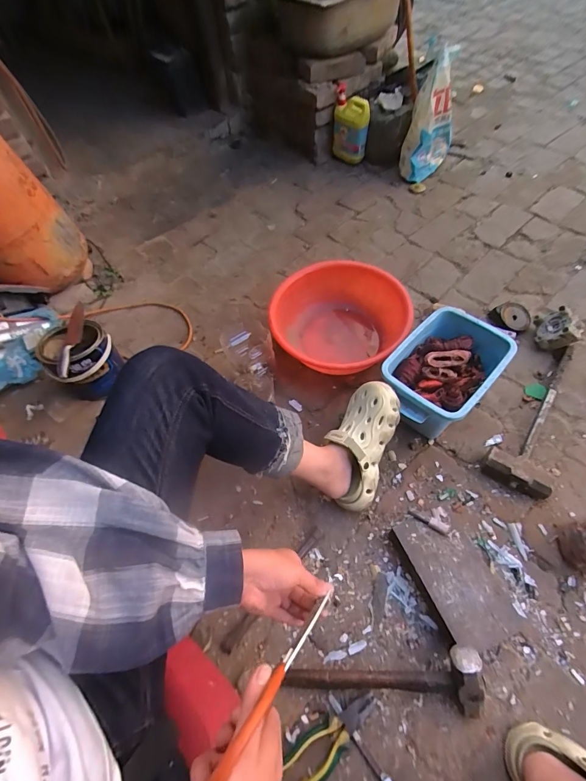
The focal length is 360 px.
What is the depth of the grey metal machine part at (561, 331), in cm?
92.3
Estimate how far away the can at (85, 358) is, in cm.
97.0
